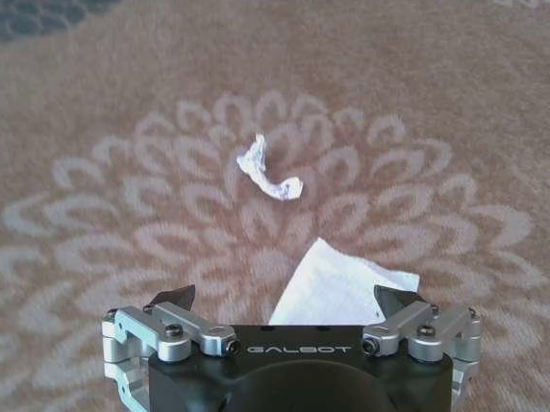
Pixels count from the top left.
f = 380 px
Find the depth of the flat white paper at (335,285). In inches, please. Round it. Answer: 11 in
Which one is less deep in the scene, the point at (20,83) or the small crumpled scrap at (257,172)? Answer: the small crumpled scrap at (257,172)
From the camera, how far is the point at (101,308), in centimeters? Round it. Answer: 27 cm
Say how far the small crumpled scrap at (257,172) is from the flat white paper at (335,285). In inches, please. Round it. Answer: 5 in
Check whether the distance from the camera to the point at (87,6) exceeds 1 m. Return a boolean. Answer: false
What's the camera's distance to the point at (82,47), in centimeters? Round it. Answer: 48 cm
